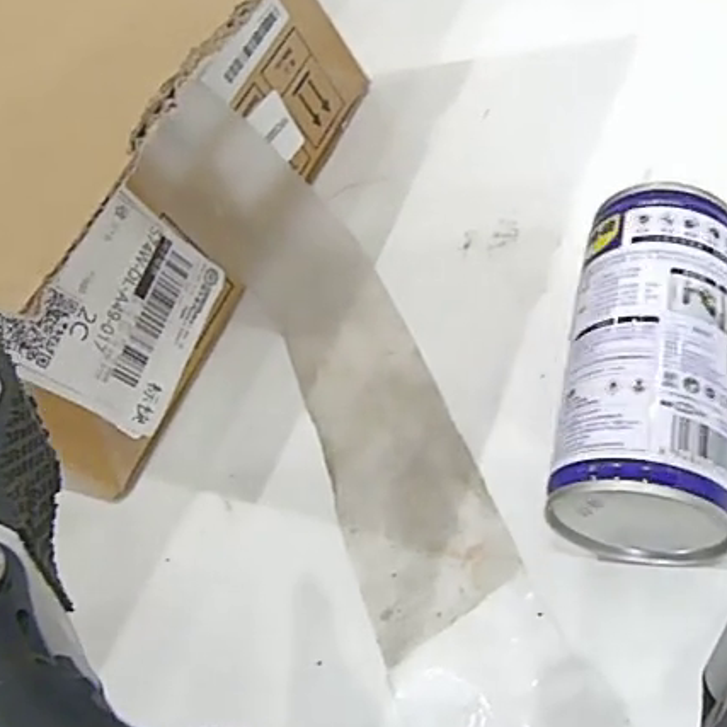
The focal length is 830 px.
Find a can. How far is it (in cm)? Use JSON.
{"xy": [661, 368], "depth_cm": 19.7}
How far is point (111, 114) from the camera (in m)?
0.193
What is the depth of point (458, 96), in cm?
38.3
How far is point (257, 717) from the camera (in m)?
0.233
